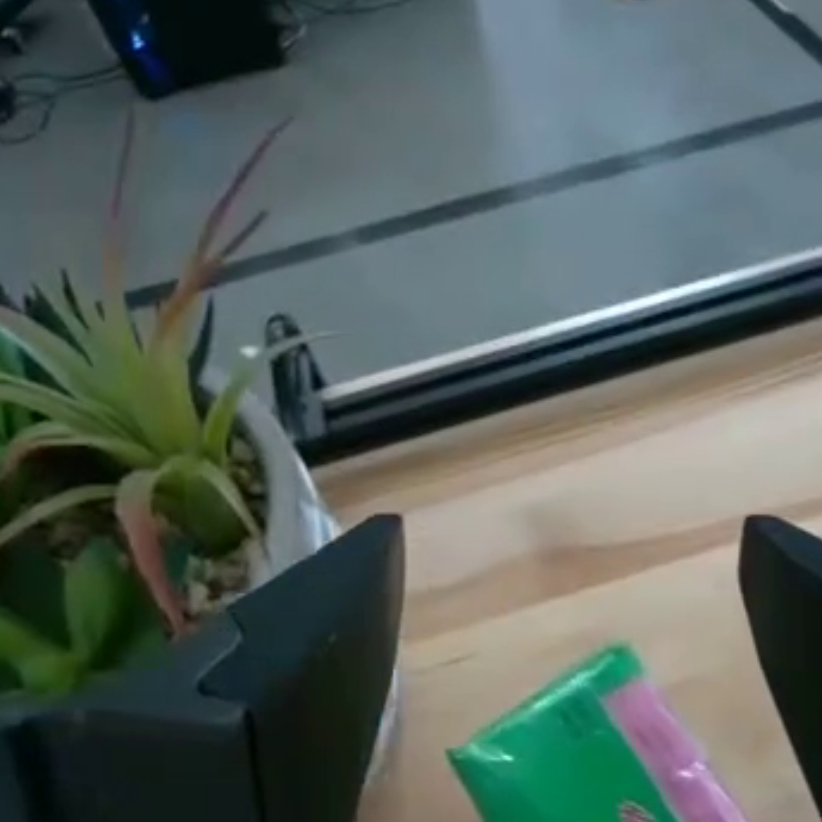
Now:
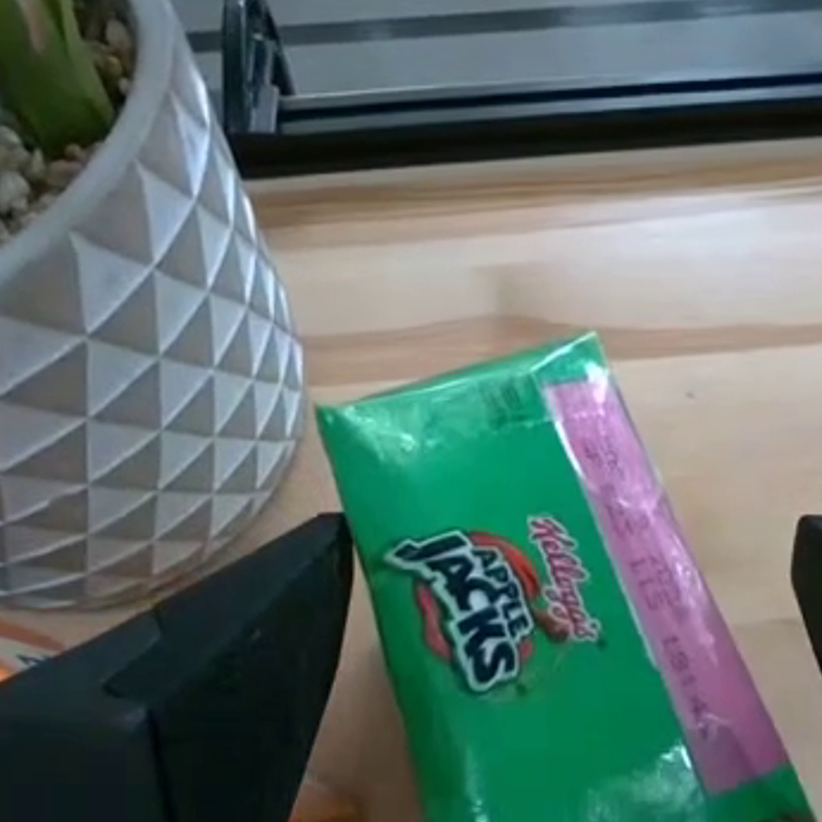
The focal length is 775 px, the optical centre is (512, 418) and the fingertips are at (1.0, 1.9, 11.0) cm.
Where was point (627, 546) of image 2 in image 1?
[688, 809]
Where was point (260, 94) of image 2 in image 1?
[306, 399]
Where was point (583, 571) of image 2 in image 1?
out of view
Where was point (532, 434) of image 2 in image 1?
[603, 740]
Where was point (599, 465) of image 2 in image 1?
[655, 751]
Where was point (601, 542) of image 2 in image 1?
[669, 811]
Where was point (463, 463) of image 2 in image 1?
[560, 773]
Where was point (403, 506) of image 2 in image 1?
[526, 815]
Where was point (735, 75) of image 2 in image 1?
[690, 295]
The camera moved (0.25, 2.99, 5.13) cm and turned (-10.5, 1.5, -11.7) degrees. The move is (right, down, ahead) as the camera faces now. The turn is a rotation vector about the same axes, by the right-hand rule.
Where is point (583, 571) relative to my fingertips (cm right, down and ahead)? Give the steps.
In image 1: out of view, so can't triangulate
Depth by eye ≈ 9.7 cm
Right of the camera = (x - centre x) * depth / focal length = (583 - 512) * 9.7 / 775 = 0.9 cm
Down from the camera = (y - centre y) * depth / focal length = (571 - 418) * 9.7 / 775 = 1.9 cm
Offset = (right, down, depth) - fingertips = (0.9, 1.9, 9.7) - (1.0, 1.9, 11.0) = (-0.1, 0.0, -1.3) cm
Would the fingertips close on that exact spot? yes
